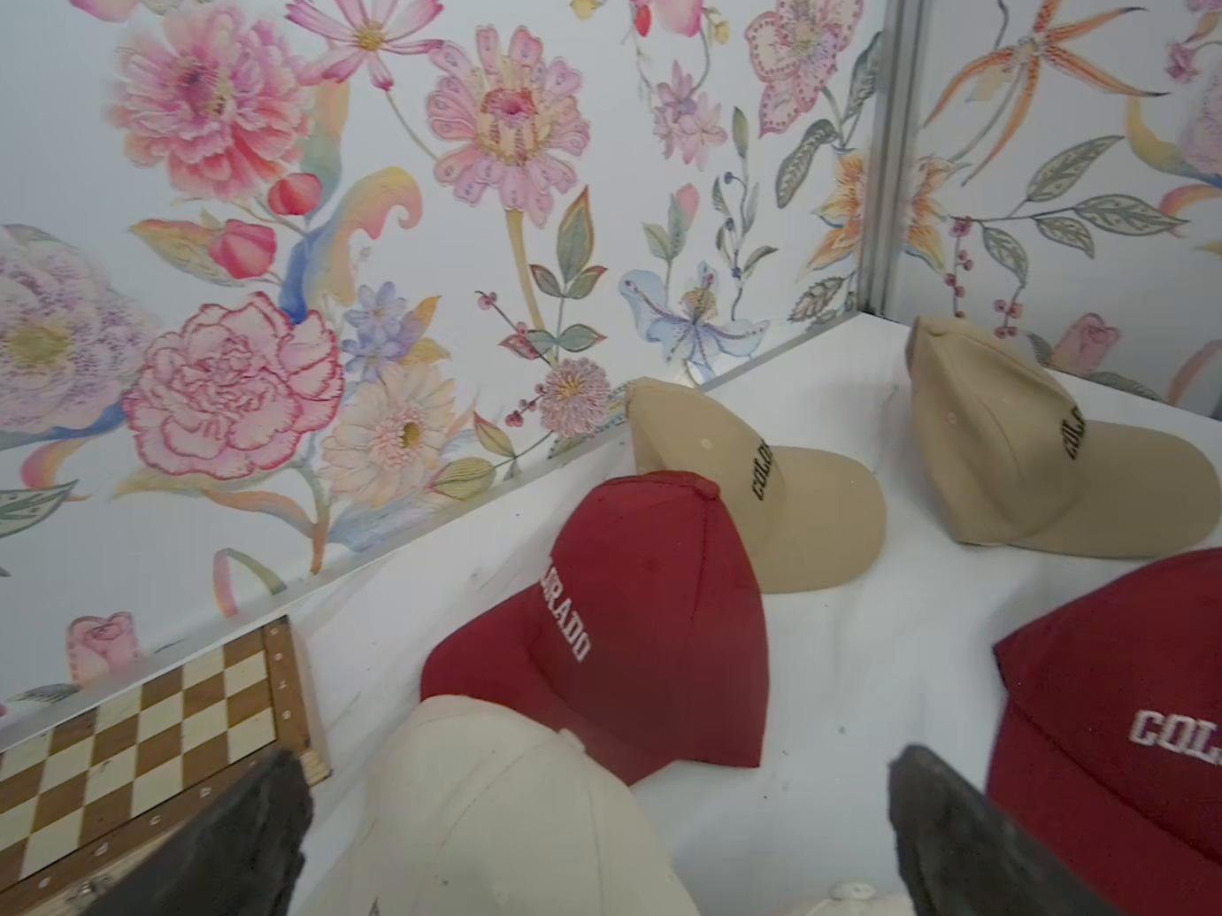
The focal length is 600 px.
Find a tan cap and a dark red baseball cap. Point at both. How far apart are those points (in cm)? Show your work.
Tan cap: pixel (1048, 479), depth ≈ 43.7 cm
Dark red baseball cap: pixel (623, 652), depth ≈ 32.9 cm
Difference across the image ≈ 32.7 cm
Depth difference = 43.7 - 32.9 = 10.8 cm
Distance = sqrt(difference across the image^2 + depth difference^2) = sqrt(32.7^2 + 10.8^2) = 34.4 cm
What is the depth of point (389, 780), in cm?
27.3
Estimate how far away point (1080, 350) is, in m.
0.667
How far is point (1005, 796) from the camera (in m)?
0.301
